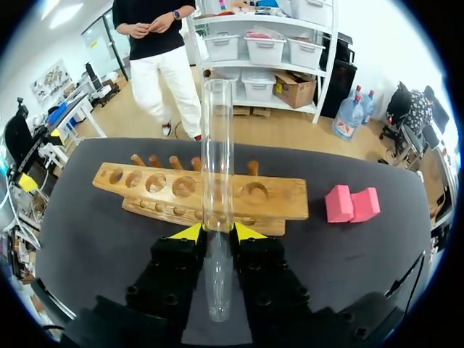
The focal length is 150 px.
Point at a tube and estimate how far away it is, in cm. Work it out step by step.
Location: (216, 105)
Edge pixels: (202, 200), (232, 200)
Span in the image = 232 − 202 = 30 px
True span ≈ 2.0 cm
Depth = focal length × true span ÷ span in the image = 150 × 2.0 ÷ 30 = 10.0 cm
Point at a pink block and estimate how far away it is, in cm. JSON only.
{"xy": [338, 204], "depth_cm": 15.1}
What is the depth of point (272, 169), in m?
0.230
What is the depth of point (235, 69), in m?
1.356
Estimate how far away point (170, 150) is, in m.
0.272
